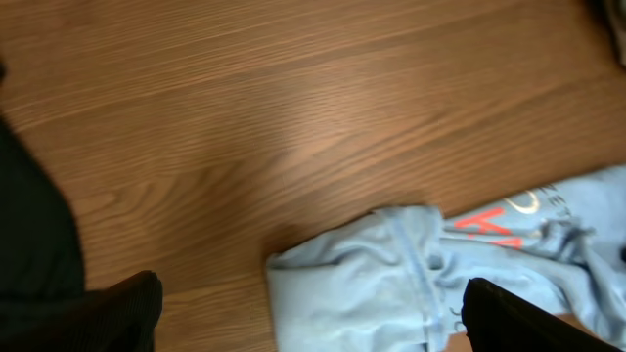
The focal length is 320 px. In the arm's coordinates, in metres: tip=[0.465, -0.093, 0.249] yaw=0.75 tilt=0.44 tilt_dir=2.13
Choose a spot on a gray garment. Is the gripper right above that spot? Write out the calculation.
Gray garment: pixel (368, 284)
Going straight down, the gripper lands at: (292, 201)
Gap right in the image ≈ 0.076 m
Gap up in the image ≈ -0.079 m
Image right, in the arm's axes = (cos(yaw), sin(yaw)) = (cos(0.75), sin(0.75)) = (0.732, 0.682)
Image up, in the arm's axes = (-sin(yaw), cos(yaw)) = (-0.682, 0.732)
Move = gap right · image right + gap up · image up = 0.076 · (0.732, 0.682) + (-0.079) · (-0.682, 0.732) = (0.110, -0.006) m
Goal = tip + move = (0.465, -0.093) + (0.110, -0.006) = (0.575, -0.099) m
Distance to move = √(0.110² + (-0.006)²) = 0.110 m
Lined up (within 0.02 m)? 0.110 ≥ 0.02, so no
